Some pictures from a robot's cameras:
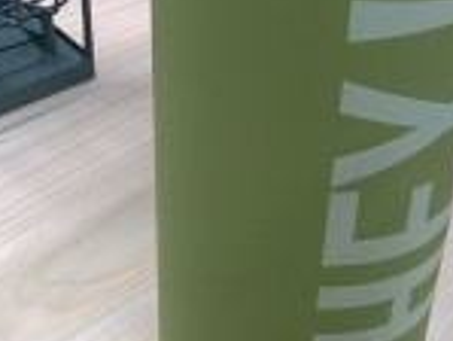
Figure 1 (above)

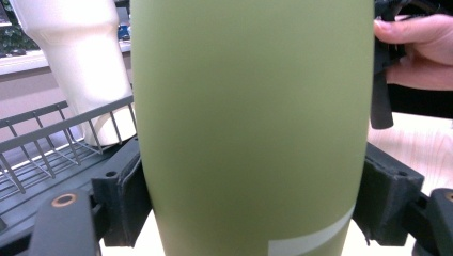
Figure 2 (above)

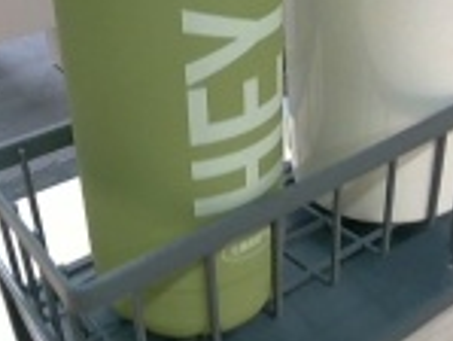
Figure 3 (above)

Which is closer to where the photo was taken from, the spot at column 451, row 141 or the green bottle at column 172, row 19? the green bottle at column 172, row 19
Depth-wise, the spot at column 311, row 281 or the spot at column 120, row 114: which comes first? the spot at column 120, row 114
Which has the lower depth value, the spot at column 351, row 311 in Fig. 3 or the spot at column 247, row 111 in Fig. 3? the spot at column 247, row 111 in Fig. 3
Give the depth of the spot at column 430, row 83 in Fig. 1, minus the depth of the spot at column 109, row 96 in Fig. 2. -15.9 cm
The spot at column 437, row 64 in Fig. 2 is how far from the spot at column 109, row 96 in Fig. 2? around 35.8 cm
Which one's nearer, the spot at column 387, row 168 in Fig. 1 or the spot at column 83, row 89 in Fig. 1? the spot at column 387, row 168 in Fig. 1
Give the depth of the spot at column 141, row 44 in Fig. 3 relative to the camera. around 17.2 cm
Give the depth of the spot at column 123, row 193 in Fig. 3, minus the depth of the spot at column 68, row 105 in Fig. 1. -17.6 cm
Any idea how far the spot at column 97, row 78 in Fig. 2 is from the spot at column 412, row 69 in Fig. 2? around 34.6 cm
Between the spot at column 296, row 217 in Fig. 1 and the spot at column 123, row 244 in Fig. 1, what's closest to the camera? the spot at column 296, row 217 in Fig. 1
